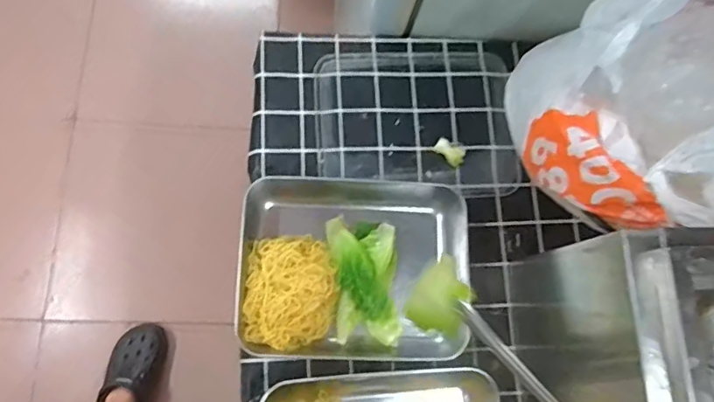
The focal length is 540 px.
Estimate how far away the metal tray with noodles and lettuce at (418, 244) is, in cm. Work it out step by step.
Edge pixels: (236, 274), (470, 274)
Physical span: about 27.1 cm
Apparent span = 470 - 236 = 234 px
Distance from the camera = focal length * physical span / apparent span = 540 * 27.1 / 234 = 62.5 cm
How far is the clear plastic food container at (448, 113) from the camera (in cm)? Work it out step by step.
Edge pixels: (314, 127), (507, 127)
Physical span: about 24.7 cm
Apparent span = 507 - 314 = 193 px
Distance from the camera = focal length * physical span / apparent span = 540 * 24.7 / 193 = 69.1 cm
